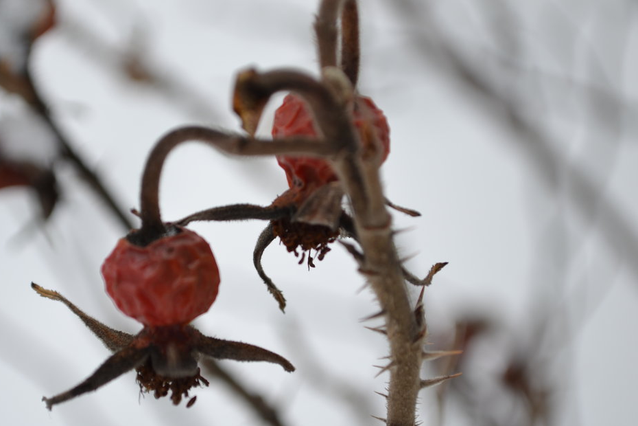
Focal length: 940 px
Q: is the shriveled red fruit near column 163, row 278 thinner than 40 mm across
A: yes
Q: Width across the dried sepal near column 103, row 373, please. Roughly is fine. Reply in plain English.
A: I'd put it at 3 mm.
